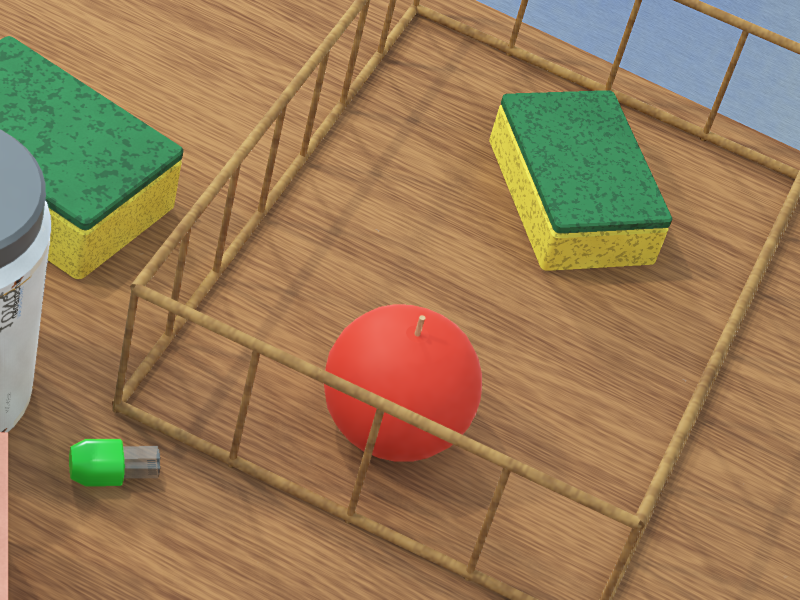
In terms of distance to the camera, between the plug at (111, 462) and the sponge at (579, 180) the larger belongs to the sponge.
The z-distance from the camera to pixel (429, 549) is 91.5cm.
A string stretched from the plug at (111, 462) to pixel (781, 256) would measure 36.6cm.
